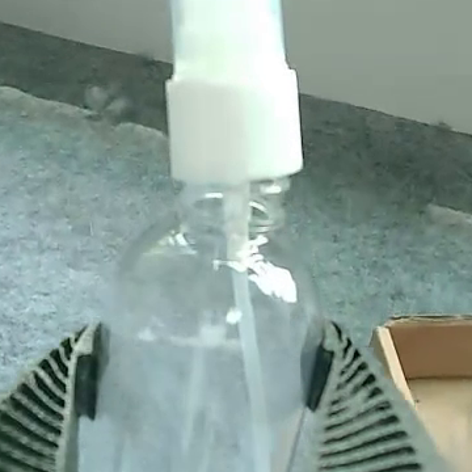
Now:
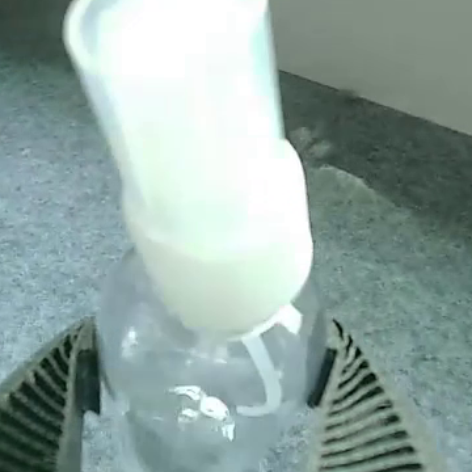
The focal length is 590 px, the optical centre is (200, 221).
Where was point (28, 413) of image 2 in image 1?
on the gripper
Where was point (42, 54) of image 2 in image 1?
out of view
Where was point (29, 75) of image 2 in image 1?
out of view
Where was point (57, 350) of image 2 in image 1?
on the gripper
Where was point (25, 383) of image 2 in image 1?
on the gripper
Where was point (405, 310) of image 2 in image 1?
hidden
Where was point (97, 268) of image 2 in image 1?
out of view
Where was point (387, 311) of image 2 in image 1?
hidden
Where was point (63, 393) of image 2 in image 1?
on the gripper
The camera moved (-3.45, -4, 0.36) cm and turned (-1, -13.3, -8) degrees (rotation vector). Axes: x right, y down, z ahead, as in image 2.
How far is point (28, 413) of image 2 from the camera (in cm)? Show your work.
Same point in image 1: it moves with the camera, so can't triangulate
Depth by eye ≈ 9.2 cm
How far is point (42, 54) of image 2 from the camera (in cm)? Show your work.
Same point in image 1: out of view, so can't triangulate
Depth by eye ≈ 56.0 cm
